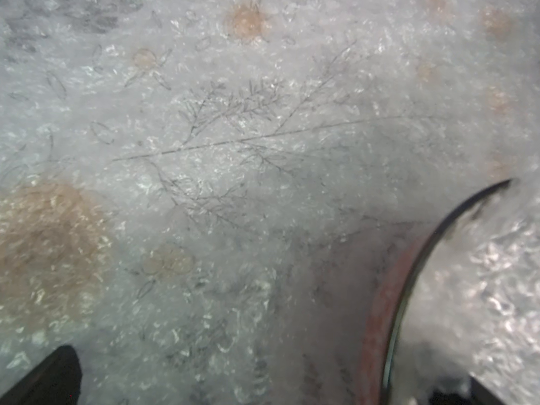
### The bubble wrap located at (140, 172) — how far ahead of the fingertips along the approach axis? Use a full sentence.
The forward offset of the bubble wrap located at (140, 172) from the gripper's fingertips along the gripper's axis is 2.0 in.

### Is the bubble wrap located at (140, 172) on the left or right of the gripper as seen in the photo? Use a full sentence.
Measured against the claw, the bubble wrap located at (140, 172) lies left.

